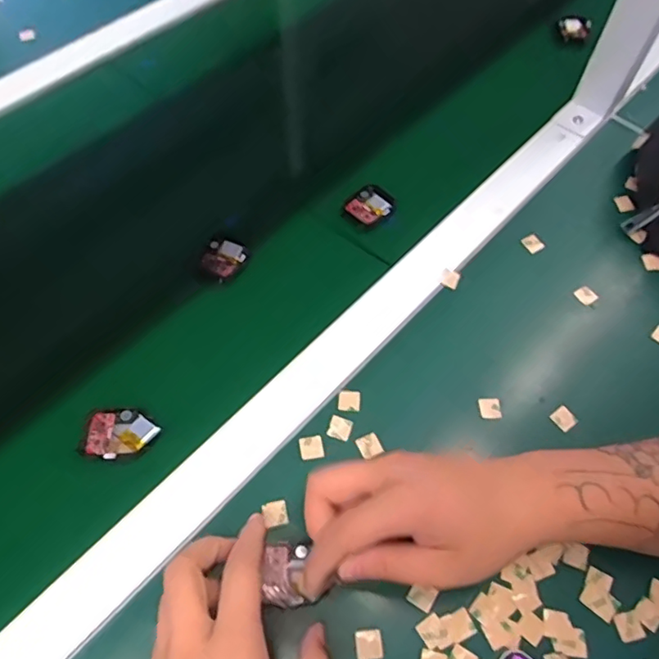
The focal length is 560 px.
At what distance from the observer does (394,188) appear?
918 millimetres

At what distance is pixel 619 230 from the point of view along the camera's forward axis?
0.506 m

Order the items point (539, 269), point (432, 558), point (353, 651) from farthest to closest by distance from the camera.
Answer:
1. point (539, 269)
2. point (353, 651)
3. point (432, 558)

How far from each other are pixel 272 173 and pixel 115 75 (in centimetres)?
36.3

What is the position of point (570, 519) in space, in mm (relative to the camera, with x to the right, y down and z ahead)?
(137, 108, 312)

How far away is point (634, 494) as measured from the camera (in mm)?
319

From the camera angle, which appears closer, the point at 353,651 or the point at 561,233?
the point at 353,651

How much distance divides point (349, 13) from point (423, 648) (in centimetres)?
77.1

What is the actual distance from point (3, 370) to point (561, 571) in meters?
0.468

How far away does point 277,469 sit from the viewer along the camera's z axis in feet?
1.276

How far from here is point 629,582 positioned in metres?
0.358

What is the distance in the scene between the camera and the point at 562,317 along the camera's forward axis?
0.470 metres

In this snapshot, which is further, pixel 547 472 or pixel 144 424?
pixel 144 424

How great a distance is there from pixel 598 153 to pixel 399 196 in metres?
0.387

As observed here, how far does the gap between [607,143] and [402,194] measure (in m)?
0.377

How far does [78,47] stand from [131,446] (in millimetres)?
457

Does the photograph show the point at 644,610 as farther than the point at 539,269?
No

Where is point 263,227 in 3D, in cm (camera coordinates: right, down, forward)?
(-10.9, -16.8, 92.5)

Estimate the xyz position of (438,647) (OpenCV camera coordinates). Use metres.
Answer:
(0.066, 0.193, 0.336)

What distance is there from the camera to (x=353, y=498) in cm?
31.8

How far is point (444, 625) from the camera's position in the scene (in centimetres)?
34.1

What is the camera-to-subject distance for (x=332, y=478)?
32.3 centimetres

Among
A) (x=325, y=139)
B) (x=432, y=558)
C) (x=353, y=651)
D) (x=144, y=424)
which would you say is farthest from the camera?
(x=325, y=139)
